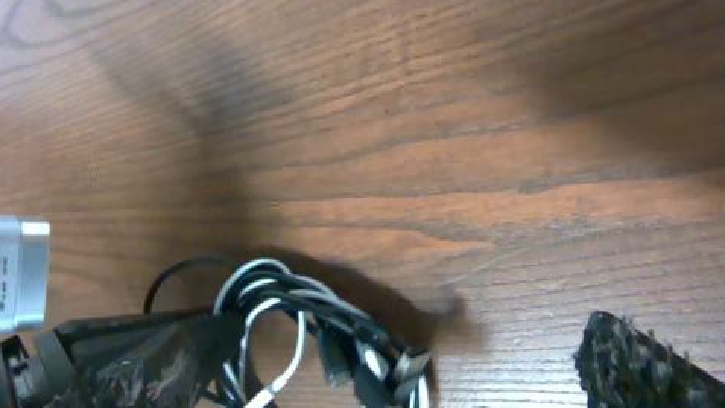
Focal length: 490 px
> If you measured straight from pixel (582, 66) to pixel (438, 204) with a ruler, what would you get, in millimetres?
81 mm
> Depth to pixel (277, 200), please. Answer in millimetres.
271 mm
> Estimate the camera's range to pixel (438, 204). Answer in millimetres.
219 mm
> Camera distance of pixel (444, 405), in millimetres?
213 mm
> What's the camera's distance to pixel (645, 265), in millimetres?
174 mm
